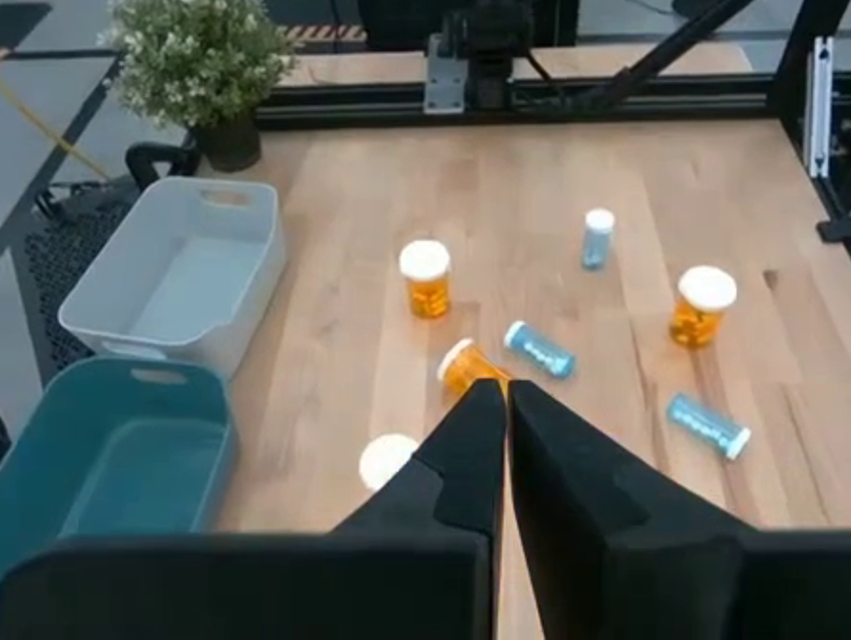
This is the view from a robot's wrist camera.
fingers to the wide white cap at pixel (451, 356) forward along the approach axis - 15 in.
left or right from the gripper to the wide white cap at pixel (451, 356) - Left.
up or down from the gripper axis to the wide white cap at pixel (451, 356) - Down.
